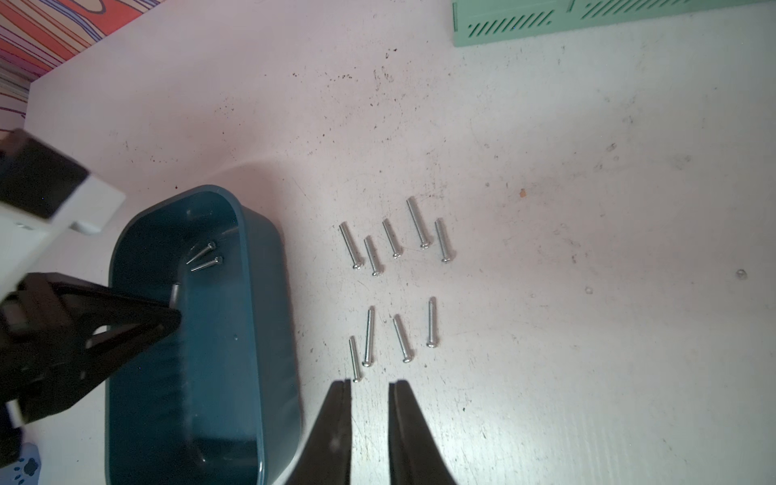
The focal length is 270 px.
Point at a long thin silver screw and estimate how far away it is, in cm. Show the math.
Position in the image: (343, 226)
Endpoints: (343, 221), (359, 269)
Size in pixels = sqrt((359 - 343)^2 + (269 - 221)^2) = 51 px
Real size ≈ 4.5 cm
Depth = focal length * real size / size in pixels = 270 * 4.5 / 51 = 23.8 cm
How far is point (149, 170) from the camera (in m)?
0.366
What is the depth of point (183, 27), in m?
0.398
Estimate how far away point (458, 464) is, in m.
0.199
